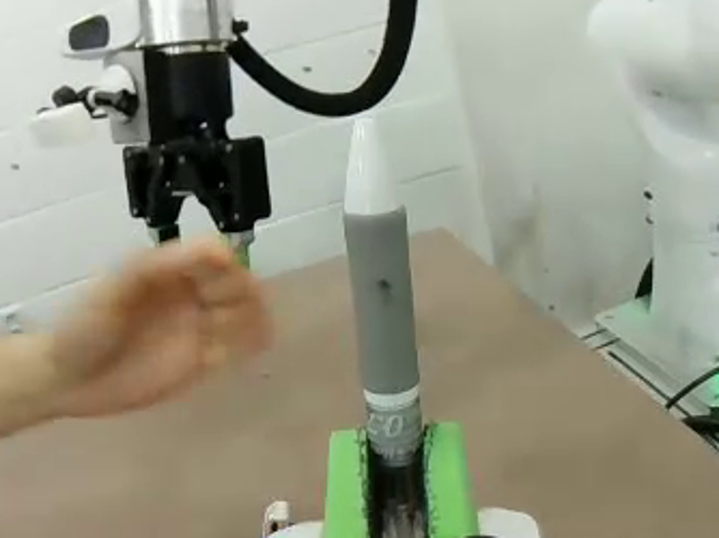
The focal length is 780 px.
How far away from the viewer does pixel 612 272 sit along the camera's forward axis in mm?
2021

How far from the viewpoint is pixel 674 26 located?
0.637m

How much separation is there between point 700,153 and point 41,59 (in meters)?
1.407

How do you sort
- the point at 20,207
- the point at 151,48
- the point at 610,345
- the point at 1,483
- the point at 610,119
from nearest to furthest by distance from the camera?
the point at 151,48 → the point at 1,483 → the point at 610,345 → the point at 20,207 → the point at 610,119

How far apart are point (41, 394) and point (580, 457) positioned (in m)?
0.356

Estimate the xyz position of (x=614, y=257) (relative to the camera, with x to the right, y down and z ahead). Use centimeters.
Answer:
(67.9, -3.0, 200.4)

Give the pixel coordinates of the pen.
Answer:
[382, 298]

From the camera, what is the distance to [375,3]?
1.674 m

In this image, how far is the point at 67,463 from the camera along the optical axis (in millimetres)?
634

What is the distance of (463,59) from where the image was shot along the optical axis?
5.662 feet

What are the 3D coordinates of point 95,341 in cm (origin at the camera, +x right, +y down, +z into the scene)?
(-15.3, 4.2, 43.6)

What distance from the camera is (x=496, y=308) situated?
0.728 m

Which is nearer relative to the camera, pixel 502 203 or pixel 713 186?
pixel 713 186

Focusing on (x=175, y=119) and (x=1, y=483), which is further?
(x=1, y=483)

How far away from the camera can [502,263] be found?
1944mm

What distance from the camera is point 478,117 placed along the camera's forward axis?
178.5 centimetres

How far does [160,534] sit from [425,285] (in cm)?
39.1

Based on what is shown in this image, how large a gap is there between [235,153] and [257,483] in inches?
9.51
